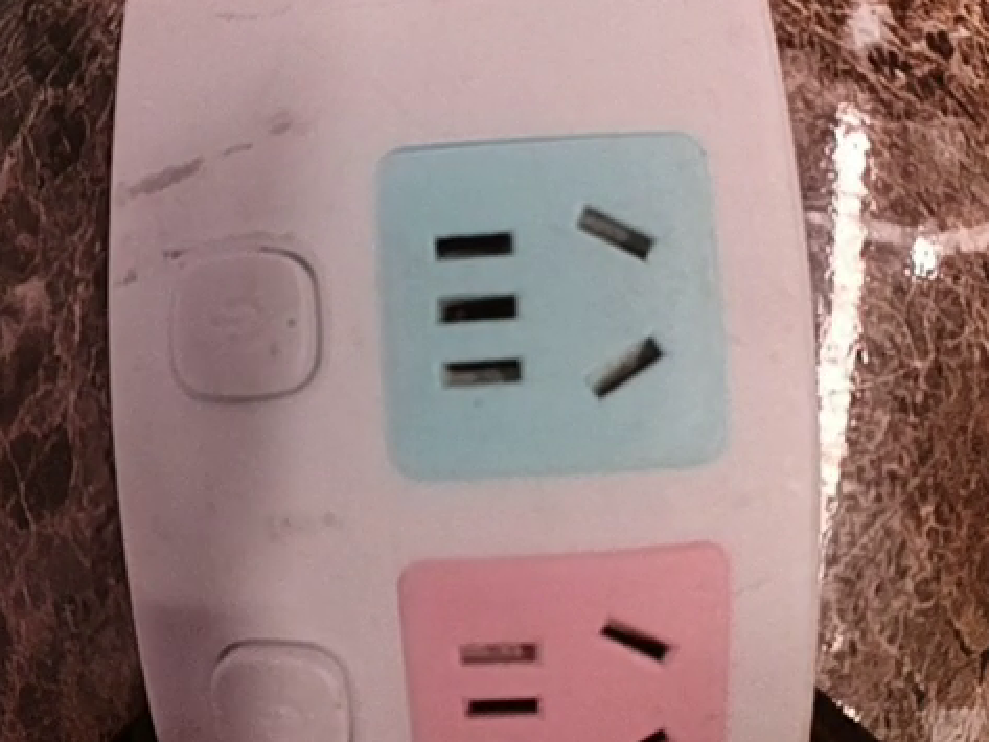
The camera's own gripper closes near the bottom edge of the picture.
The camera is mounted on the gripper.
Q: Do we move right or left to line up with the strip at x=247, y=93?
A: Left.
Q: Find the gripper displacement, left-right and up-down in the camera view, that aligns it with the blue socket at x=550, y=306. Report lengths in cm.
A: 0.4 centimeters right / 6.2 centimeters up.
Q: Along the tool's up/down axis, how far is the pink socket at x=565, y=686 from the gripper's pointing line (cm)?
A: 2.7 centimeters up.
Q: Sideways move to line up with the pink socket at x=565, y=686, please. Report lengths in cm.
A: 0.6 centimeters right.
Q: How far to go forward till I'm level with the strip at x=247, y=93 (cm)?
A: Approx. 1.4 centimeters.
Q: distance from camera to the blue socket at x=550, y=306 (cm)?
A: Approx. 6.9 centimeters.
